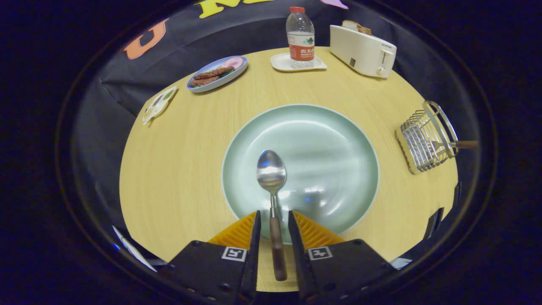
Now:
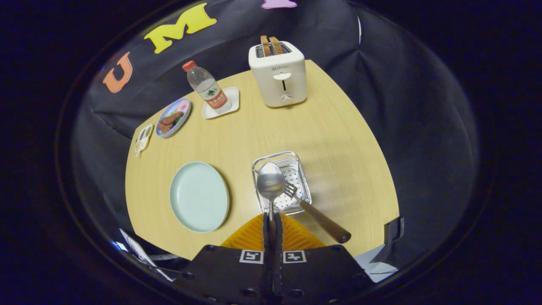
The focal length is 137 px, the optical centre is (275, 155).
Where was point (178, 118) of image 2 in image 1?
[228, 71]
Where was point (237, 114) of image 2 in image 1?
[324, 73]
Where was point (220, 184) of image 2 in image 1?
[349, 143]
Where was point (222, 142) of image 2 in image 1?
[323, 95]
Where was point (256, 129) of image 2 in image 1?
[360, 90]
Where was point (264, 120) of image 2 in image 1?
[362, 84]
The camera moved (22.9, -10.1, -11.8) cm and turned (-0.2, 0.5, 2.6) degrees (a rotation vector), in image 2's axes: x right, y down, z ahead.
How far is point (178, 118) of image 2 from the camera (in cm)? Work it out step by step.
Match in image 1: (228, 71)
Lens distortion: too large to triangulate
Estimated depth ≈ 41.3 cm
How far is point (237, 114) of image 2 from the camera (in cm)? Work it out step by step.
Match in image 1: (324, 73)
Lens distortion: too large to triangulate
Estimated depth ≈ 37.9 cm
